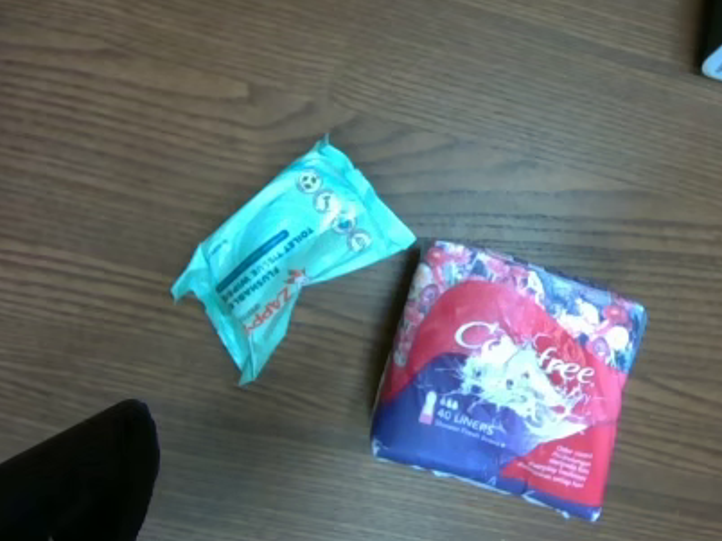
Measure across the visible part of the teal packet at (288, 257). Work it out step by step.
Real size ≈ 12.1 cm
Endpoints: (212, 322), (371, 187)
Size in pixels = √((371 - 212)² + (322 - 187)²) = 209 px
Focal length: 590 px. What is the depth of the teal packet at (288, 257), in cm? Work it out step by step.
Depth = focal length × real size / size in pixels = 590 × 12.1 / 209 = 34.2 cm
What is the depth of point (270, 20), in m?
0.364
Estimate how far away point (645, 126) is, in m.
0.398
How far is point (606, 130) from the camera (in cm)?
39.3
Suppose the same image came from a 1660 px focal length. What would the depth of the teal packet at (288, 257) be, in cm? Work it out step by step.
Depth = focal length × real size / size in pixels = 1660 × 12.1 / 209 = 96.1 cm
